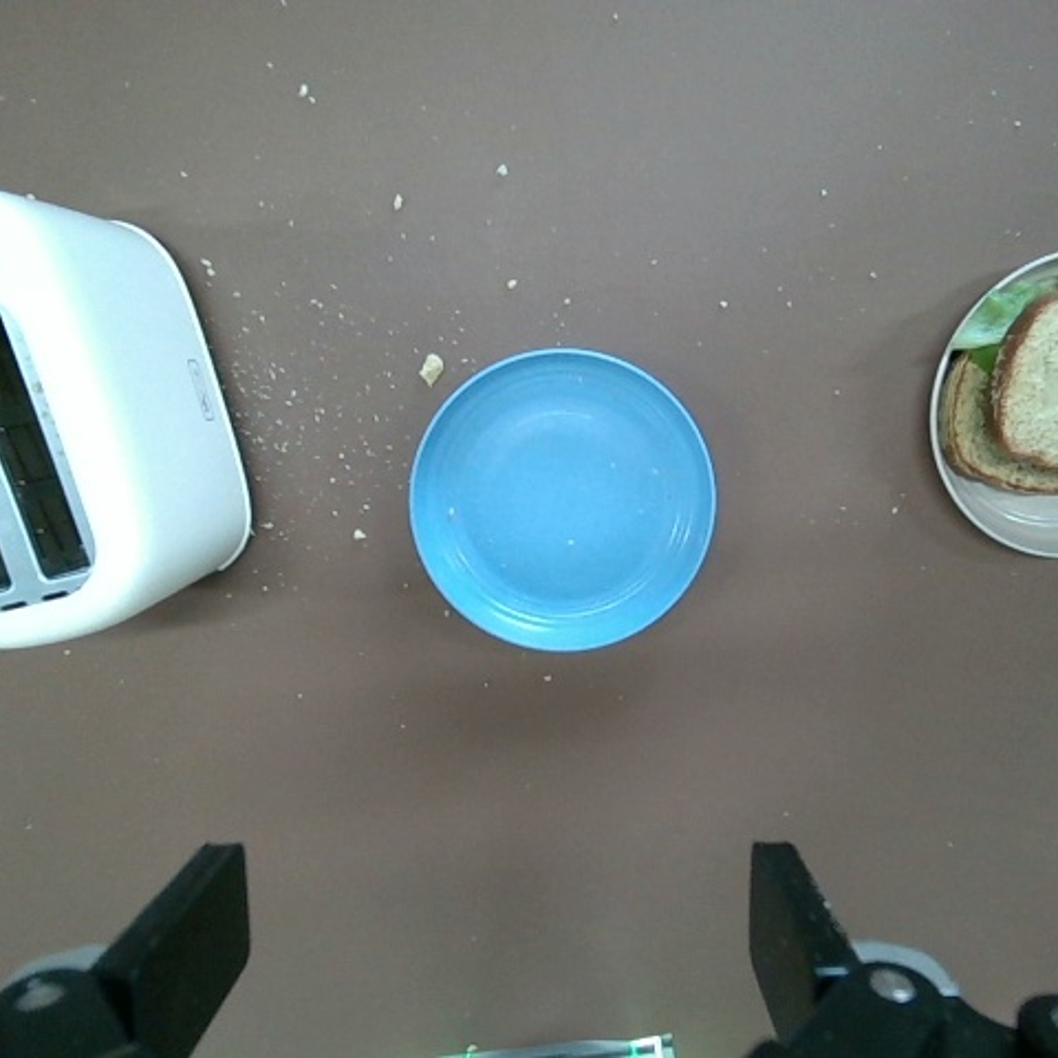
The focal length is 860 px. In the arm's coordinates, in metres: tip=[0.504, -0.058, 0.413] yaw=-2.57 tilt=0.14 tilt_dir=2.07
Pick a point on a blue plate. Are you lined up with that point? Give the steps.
Blue plate: pixel (560, 472)
Spot straight below the gripper: (546, 489)
Error right in the picture ≈ 0.010 m
Error up in the picture ≈ 0.012 m
Picture right, in the arm's axes = (cos(yaw), sin(yaw)) = (cos(-2.57), sin(-2.57)) = (-0.841, -0.541)
Picture up, in the arm's axes = (-sin(yaw), cos(yaw)) = (0.541, -0.841)
Move = error right × picture right + error up × picture up = 0.010 × (-0.841, -0.541) + 0.012 × (0.541, -0.841) = (-0.002, -0.016) m
New position = tip + move = (0.504, -0.058) + (-0.002, -0.016) = (0.502, -0.074) m
Length of the move = √((-0.002)² + (-0.016)²) = 0.016 m
Lined up (within 0.02 m)? 0.016 < 0.02, so yes
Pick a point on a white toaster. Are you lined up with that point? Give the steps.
White toaster: pixel (42, 450)
Spot straight below the gripper: (546, 489)
Error right in the picture ≈ -0.251 m
Error up in the picture ≈ 0.047 m
Picture right, in the arm's axes = (cos(yaw), sin(yaw)) = (cos(-2.57), sin(-2.57)) = (-0.841, -0.541)
Picture up, in the arm's axes = (-sin(yaw), cos(yaw)) = (0.541, -0.841)
Move = error right × picture right + error up × picture up = -0.251 × (-0.841, -0.541) + 0.047 × (0.541, -0.841) = (0.237, 0.096) m
New position = tip + move = (0.504, -0.058) + (0.237, 0.096) = (0.741, 0.038) m
Length of the move = √(0.237² + 0.096²) = 0.256 m
Lined up (within 0.02 m)? 0.256 ≥ 0.02, so no
